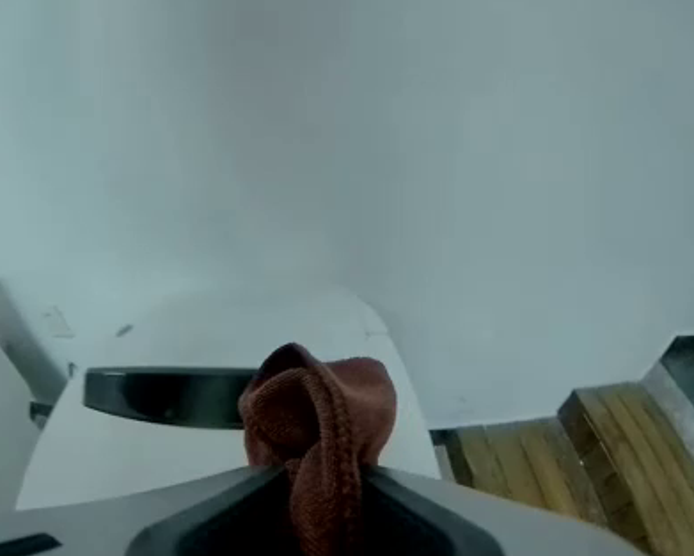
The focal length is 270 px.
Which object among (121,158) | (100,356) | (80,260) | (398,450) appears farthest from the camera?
(80,260)

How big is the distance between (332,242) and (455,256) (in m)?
0.183

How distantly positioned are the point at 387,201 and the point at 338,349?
0.211m

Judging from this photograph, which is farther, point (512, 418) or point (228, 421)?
point (512, 418)

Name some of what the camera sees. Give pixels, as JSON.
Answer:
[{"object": "cloth", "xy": [318, 453]}]

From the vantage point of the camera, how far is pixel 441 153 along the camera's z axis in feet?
1.087

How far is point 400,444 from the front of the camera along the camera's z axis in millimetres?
187

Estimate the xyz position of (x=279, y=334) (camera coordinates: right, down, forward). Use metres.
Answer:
(-0.067, 0.056, 0.255)

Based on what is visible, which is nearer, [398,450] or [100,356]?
[398,450]

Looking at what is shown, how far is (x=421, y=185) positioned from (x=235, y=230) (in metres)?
0.258

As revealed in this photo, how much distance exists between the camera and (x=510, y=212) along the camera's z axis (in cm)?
36.8

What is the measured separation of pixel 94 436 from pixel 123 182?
338 millimetres

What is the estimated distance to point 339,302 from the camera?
0.335 meters

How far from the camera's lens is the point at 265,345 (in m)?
0.238

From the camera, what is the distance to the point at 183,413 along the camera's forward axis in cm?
18.4

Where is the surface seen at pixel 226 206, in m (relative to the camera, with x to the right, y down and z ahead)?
(-0.161, -0.101, 0.345)

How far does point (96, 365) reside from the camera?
0.676 ft

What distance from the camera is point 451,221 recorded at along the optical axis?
37.2cm
